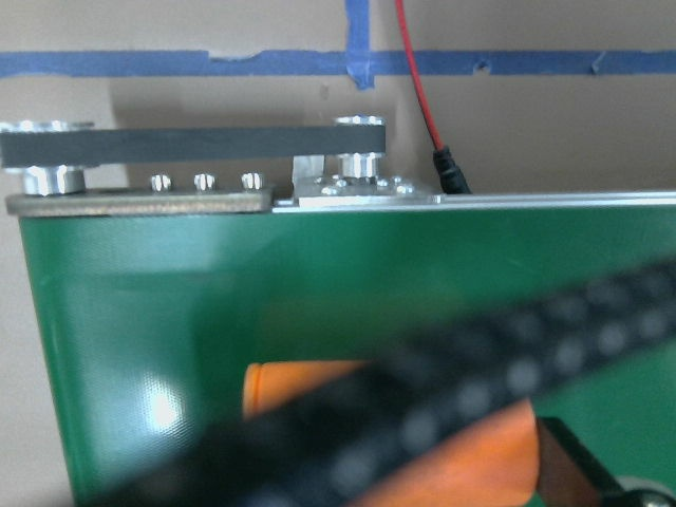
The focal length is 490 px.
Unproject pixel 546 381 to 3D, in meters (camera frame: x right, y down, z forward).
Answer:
(0.066, 0.040, 0.157)

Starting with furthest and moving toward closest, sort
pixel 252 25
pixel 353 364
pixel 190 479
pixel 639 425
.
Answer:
1. pixel 252 25
2. pixel 639 425
3. pixel 353 364
4. pixel 190 479

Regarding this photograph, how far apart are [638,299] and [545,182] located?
8.0 centimetres

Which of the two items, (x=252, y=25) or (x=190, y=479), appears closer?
(x=190, y=479)

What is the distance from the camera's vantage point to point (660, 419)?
175mm

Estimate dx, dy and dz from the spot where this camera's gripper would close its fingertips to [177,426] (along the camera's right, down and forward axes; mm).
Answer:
(-68, 1, 6)

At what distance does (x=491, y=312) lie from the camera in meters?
0.160

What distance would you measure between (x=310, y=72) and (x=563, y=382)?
0.155 meters

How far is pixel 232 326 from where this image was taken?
0.521ft

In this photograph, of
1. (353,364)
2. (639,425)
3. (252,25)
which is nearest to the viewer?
(353,364)

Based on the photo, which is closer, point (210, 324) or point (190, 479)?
point (190, 479)

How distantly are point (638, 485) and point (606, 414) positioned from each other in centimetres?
3.4

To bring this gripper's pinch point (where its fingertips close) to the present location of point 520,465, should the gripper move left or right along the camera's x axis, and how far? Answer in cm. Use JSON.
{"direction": "right", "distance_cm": 3.6}

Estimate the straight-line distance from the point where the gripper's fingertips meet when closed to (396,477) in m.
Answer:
0.034

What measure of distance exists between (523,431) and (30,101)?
0.223 meters

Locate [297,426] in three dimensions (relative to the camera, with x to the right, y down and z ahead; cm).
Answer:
(-1.1, 4.4, 12.6)

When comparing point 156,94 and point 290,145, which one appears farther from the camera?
point 156,94

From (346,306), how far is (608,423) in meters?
0.104

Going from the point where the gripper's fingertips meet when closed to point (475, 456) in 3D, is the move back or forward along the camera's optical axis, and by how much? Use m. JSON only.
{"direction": "back", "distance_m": 0.028}

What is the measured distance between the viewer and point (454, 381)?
0.140m

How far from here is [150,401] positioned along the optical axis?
164mm

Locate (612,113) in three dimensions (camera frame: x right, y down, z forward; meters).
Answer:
(0.122, -0.064, 0.219)

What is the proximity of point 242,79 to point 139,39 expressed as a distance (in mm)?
43

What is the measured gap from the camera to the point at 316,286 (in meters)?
0.157

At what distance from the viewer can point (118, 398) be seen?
6.40 inches

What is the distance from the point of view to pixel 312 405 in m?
0.131

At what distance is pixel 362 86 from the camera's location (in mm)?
209
